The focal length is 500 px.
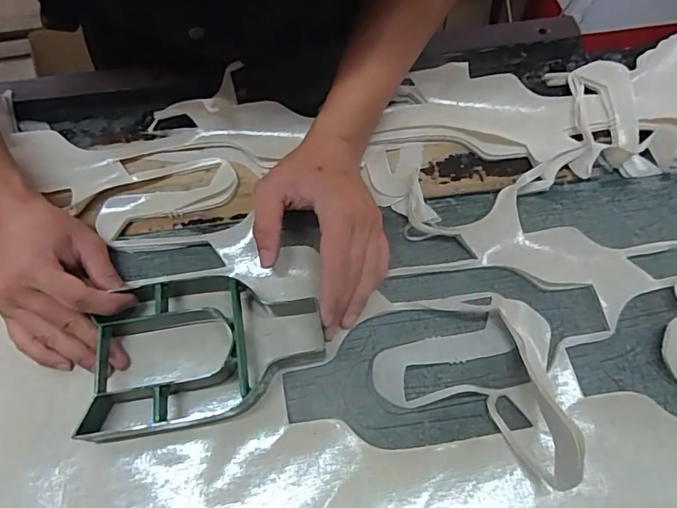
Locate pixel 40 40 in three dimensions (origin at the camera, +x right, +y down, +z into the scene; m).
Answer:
(-0.813, -0.582, 1.358)

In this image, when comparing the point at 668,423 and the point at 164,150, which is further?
the point at 164,150

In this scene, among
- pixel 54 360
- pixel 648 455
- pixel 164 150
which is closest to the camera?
pixel 648 455

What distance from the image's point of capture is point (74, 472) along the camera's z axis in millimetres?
356

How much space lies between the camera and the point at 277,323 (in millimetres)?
398

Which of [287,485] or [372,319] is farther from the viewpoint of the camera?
[372,319]

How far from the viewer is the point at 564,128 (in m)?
0.474

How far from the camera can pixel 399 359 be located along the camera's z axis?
38.0cm

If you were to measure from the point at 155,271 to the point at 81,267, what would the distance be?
57 millimetres

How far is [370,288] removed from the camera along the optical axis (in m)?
0.393

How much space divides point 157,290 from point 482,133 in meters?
0.321

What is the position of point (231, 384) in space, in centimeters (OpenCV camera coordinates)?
(-8.1, 9.9, 37.6)

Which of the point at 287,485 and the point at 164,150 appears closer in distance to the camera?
the point at 287,485

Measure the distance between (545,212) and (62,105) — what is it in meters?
0.479

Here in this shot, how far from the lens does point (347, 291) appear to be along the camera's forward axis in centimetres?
37.8

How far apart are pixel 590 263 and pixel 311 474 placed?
276 mm

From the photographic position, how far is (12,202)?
0.388m

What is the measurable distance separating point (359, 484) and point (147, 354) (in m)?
0.189

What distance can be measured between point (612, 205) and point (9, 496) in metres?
0.531

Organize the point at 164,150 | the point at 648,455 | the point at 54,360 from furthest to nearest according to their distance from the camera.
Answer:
the point at 164,150, the point at 54,360, the point at 648,455

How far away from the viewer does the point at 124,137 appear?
1.630 feet

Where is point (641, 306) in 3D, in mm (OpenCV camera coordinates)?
(243, 42, 399)

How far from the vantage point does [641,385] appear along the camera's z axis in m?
0.374
